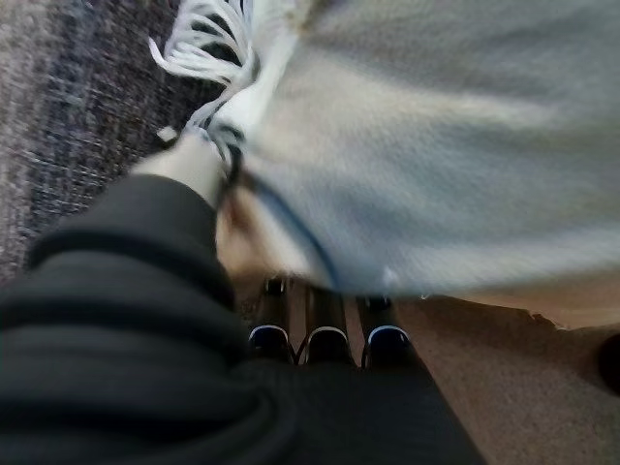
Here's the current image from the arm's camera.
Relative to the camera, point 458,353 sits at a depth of 0.381 meters.
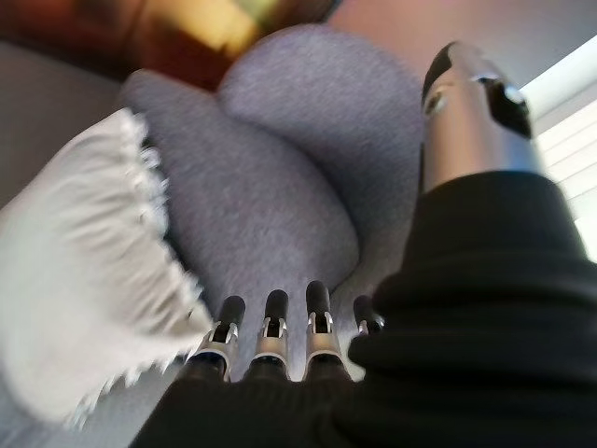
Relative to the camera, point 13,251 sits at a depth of 0.417 meters.
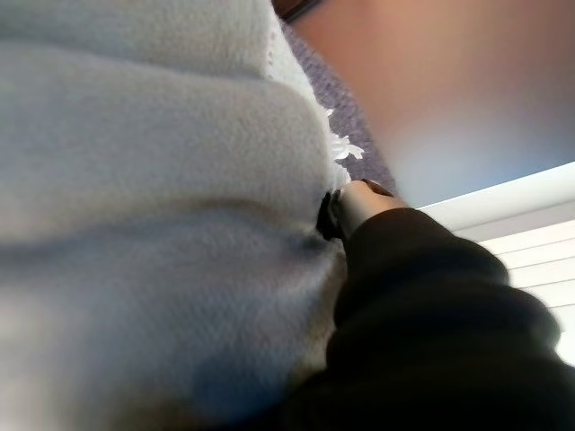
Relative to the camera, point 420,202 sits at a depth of 0.650 meters.
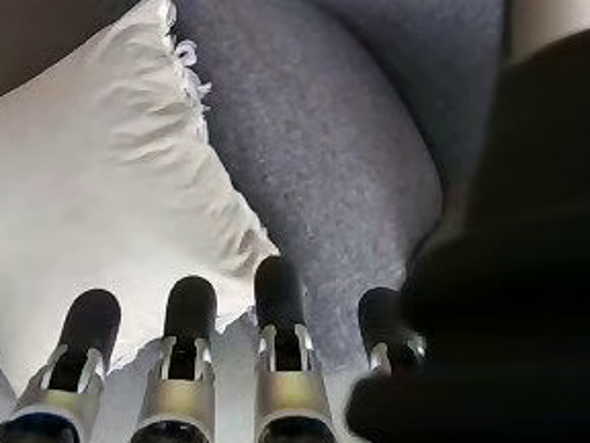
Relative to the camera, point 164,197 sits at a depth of 0.682 meters.
